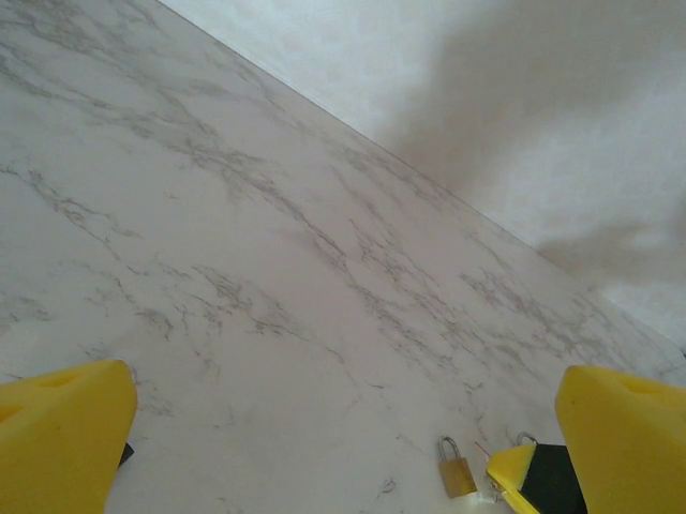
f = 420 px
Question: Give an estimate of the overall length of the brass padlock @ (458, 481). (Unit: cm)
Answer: 4.4cm

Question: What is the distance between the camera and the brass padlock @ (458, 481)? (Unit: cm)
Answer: 30.4cm

